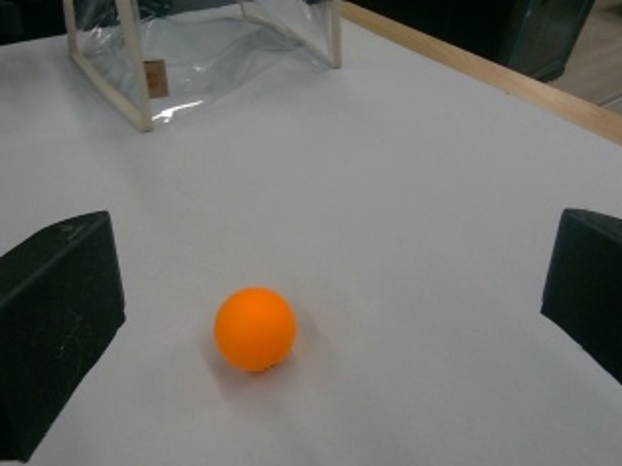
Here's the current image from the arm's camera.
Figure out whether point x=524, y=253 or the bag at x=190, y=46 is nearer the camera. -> point x=524, y=253
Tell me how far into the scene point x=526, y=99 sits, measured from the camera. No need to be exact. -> ~460 mm
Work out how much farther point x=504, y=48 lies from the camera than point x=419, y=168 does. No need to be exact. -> ~1226 mm
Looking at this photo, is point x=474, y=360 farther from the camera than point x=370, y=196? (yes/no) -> no
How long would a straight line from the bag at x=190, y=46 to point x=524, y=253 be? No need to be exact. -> ~434 mm
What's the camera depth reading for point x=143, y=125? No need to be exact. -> ~369 mm
